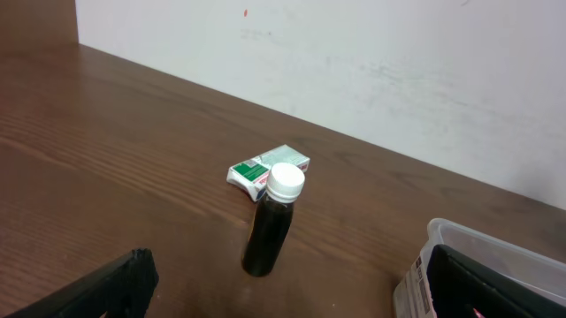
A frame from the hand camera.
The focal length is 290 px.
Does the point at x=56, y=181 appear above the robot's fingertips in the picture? yes
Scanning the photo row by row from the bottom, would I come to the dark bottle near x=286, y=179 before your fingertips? no
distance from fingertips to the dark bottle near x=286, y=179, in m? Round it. 0.14
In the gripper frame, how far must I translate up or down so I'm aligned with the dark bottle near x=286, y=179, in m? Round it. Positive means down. 0.04
